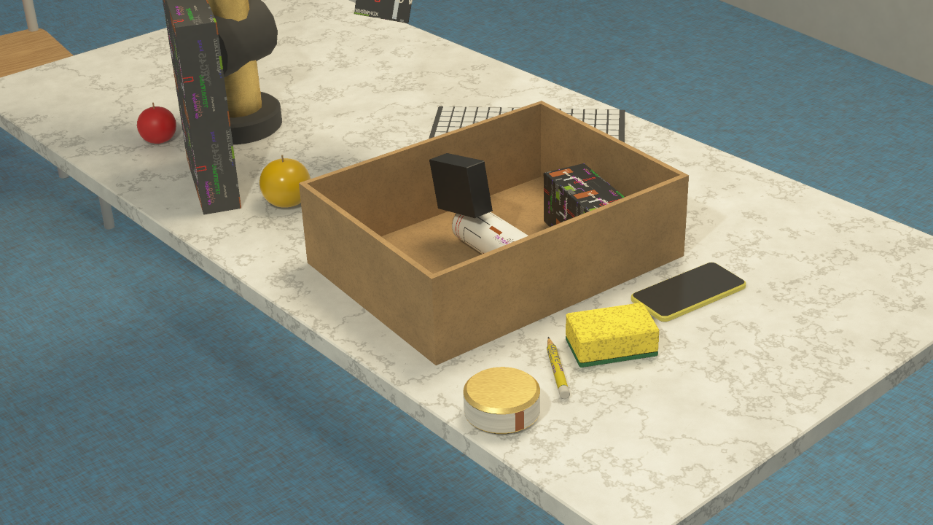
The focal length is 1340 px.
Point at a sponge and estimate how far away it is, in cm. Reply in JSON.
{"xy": [611, 335], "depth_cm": 155.2}
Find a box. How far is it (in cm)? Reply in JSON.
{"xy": [461, 185], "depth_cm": 173.5}
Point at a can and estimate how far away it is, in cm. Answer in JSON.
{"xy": [501, 400], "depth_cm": 145.6}
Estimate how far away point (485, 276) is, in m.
1.565
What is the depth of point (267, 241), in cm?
183.8
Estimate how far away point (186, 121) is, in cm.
188.9
